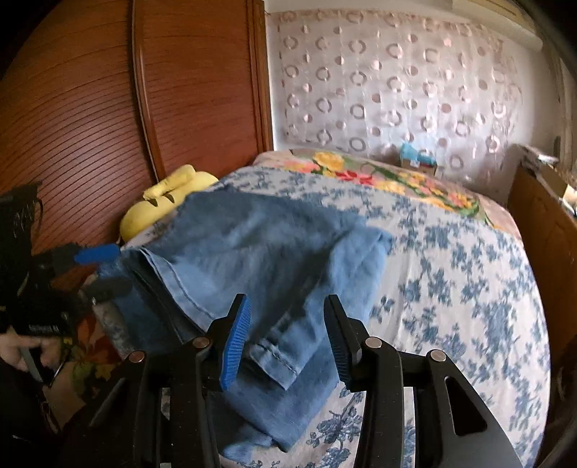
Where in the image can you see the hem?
(278, 364)

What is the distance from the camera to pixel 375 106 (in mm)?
1547

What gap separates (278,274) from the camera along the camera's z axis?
0.826 ft

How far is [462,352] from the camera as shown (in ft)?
0.578

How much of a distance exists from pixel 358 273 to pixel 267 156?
1.131 metres

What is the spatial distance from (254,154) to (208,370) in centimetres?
135.5

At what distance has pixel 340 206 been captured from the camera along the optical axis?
1.336ft

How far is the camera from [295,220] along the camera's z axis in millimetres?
314

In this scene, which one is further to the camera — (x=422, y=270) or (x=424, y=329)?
(x=422, y=270)

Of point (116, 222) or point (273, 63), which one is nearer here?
point (116, 222)

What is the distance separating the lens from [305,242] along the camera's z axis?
0.283 meters

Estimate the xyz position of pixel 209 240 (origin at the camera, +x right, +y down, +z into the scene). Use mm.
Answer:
(-103, -11, 295)

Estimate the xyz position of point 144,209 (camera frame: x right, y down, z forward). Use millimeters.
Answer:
(-404, -112, 547)

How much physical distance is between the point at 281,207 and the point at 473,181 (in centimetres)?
205.4

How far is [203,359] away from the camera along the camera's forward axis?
71 mm

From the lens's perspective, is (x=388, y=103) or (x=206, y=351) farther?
(x=388, y=103)

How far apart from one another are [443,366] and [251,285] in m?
0.207

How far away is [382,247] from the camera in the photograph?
0.284m
